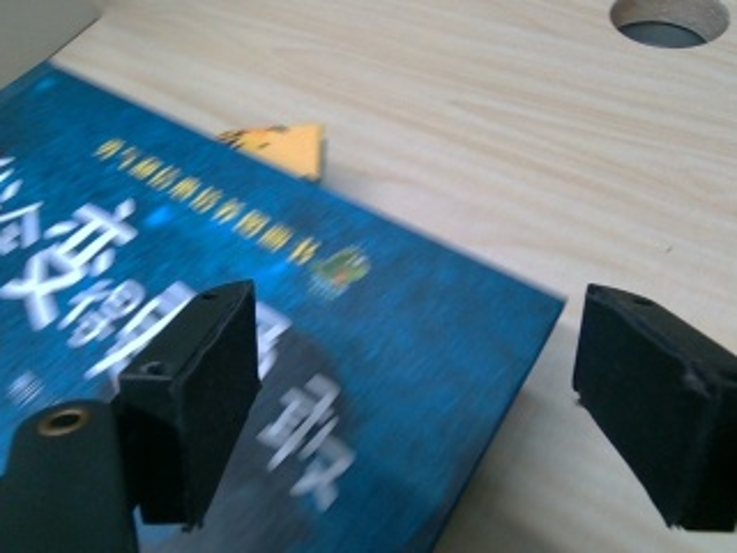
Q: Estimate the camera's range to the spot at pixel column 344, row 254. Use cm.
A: 14.2 cm
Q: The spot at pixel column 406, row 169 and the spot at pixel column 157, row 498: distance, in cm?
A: 15.9 cm
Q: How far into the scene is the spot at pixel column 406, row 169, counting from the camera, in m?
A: 0.201 m
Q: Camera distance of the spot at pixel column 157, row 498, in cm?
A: 6.6 cm
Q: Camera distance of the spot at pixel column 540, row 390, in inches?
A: 5.8 in
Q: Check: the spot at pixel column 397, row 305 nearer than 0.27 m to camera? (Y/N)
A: Y
